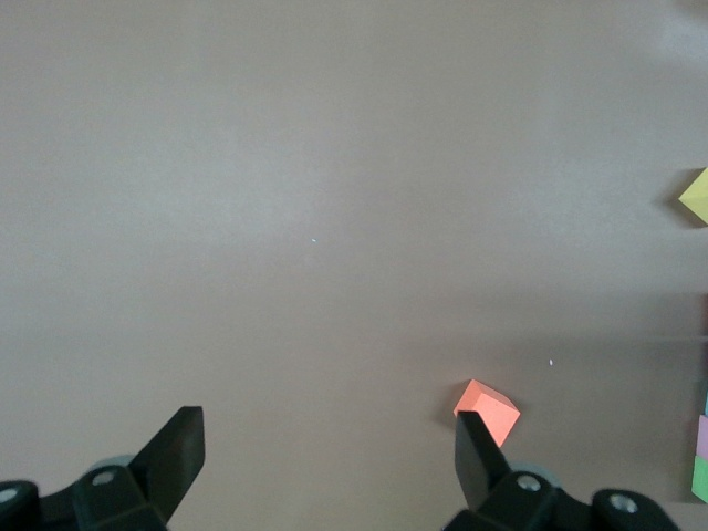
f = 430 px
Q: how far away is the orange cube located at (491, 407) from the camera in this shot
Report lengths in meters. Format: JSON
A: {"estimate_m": 0.597}
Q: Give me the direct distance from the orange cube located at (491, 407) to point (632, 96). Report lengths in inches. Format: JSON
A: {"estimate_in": 19.2}
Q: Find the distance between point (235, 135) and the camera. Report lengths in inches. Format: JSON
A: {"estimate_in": 25.0}
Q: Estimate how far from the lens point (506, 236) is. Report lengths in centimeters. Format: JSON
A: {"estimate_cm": 63.3}
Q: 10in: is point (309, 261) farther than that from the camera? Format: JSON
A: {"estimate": true}
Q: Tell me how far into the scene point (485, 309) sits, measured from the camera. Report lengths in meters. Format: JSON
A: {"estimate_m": 0.643}
